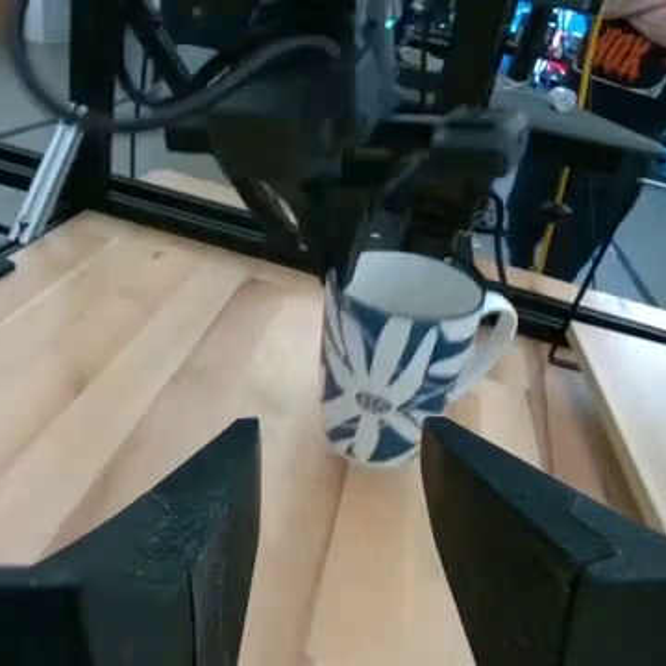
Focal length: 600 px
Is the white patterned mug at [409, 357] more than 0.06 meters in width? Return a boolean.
True
